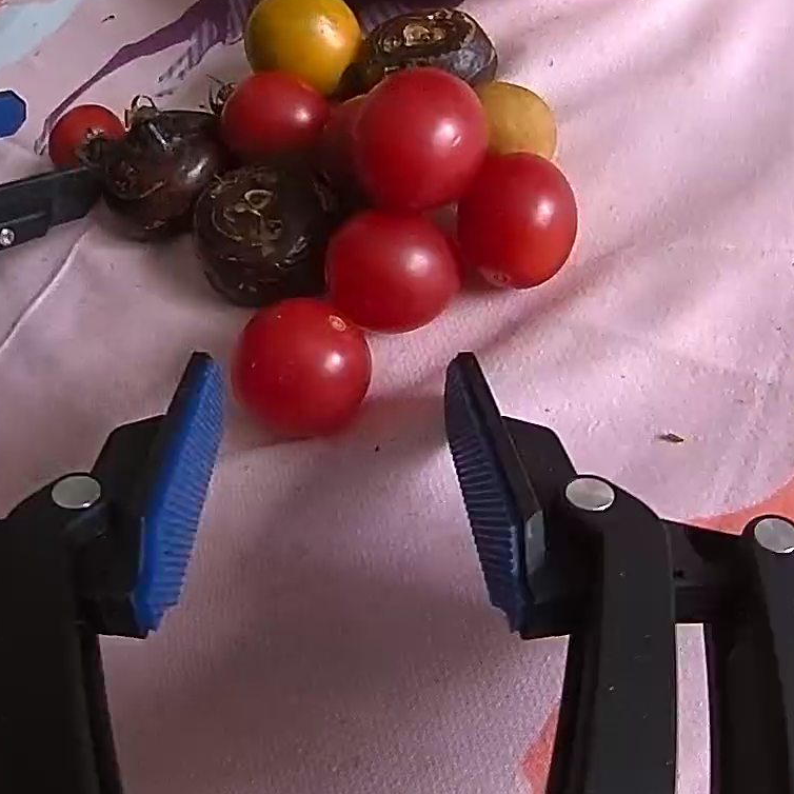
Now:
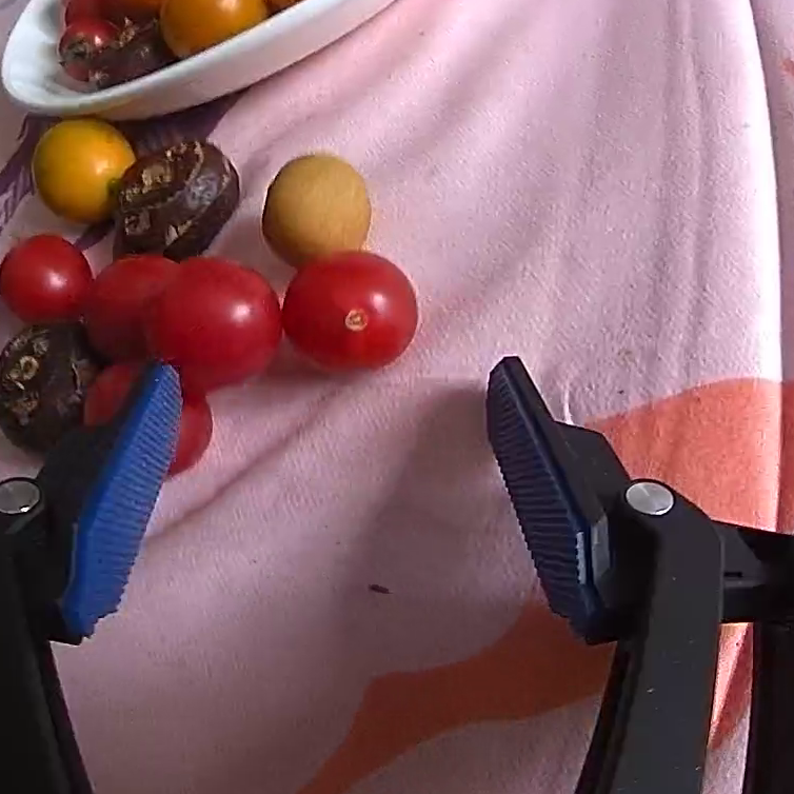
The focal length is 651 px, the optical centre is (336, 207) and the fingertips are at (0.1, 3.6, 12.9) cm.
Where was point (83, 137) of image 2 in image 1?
out of view
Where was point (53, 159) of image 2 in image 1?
[278, 4]
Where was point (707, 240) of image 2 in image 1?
out of view
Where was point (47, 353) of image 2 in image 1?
[277, 190]
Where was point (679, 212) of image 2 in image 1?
out of view
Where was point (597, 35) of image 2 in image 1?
out of view
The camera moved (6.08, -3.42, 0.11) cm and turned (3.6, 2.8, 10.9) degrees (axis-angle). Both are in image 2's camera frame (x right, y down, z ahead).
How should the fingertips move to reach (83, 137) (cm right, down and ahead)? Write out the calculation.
Same point in image 1: out of view, so can't triangulate
Depth ≈ 20.4 cm
Right of the camera ≈ -8.4 cm
Down from the camera ≈ -2.3 cm
From the fingertips = (right, down, depth) - fingertips = (-8.4, -2.3, 20.4) - (0.1, 3.6, 12.9) = (-8.5, -5.9, 7.5) cm
Between the fingers? no
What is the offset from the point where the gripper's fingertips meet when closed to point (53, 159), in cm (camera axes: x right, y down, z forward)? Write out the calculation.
Same point in image 1: (278, 4)
Lens distortion: too large to triangulate
Depth ≈ 20.0 cm
Right of the camera ≈ -9.4 cm
Down from the camera ≈ -1.6 cm
From the fingertips = (right, down, depth) - fingertips = (-9.4, -1.6, 20.0) - (0.1, 3.6, 12.9) = (-9.5, -5.2, 7.1) cm
Between the fingers? no
